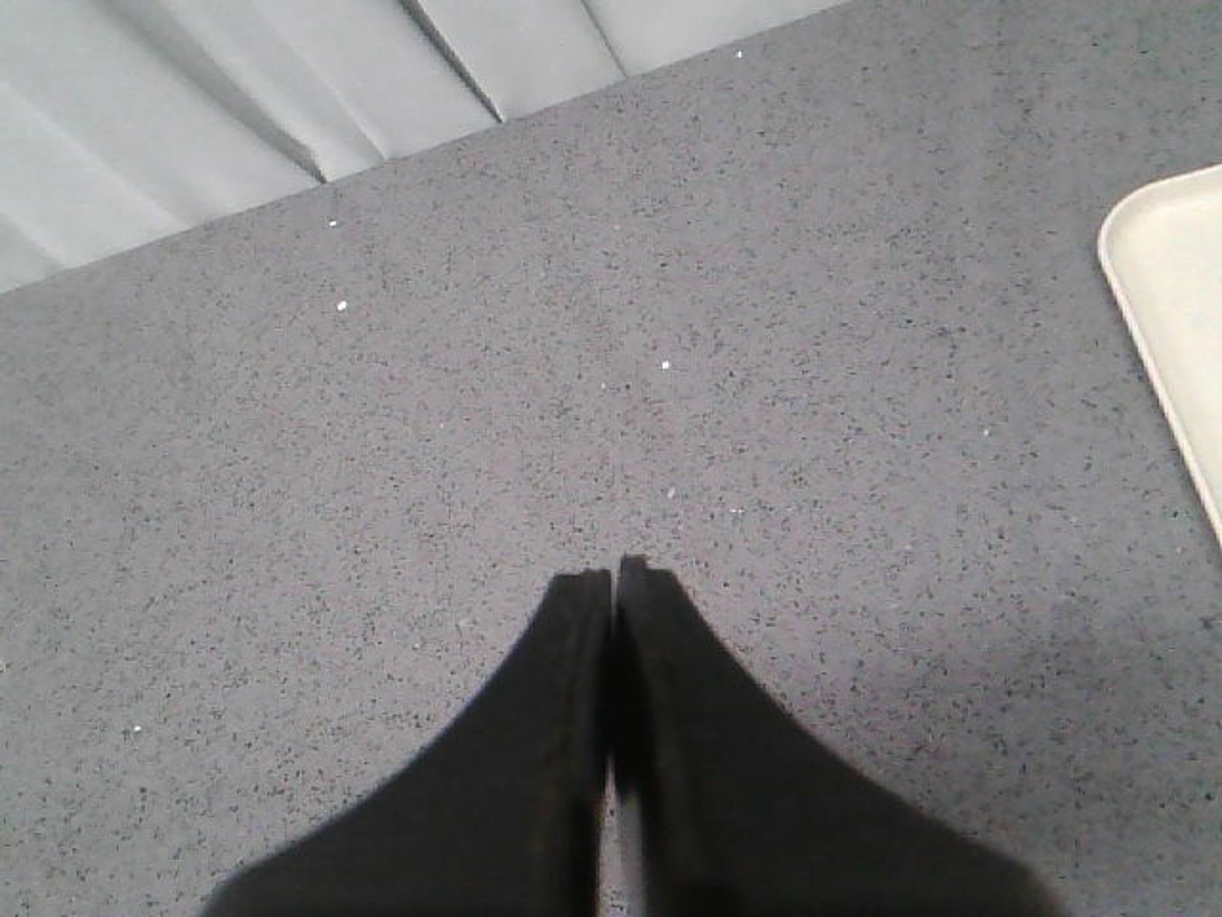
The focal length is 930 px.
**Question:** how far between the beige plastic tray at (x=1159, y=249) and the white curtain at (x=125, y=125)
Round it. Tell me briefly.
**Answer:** About 0.61m.

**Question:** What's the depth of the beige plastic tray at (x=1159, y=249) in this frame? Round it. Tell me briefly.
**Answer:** It's about 0.42m away.

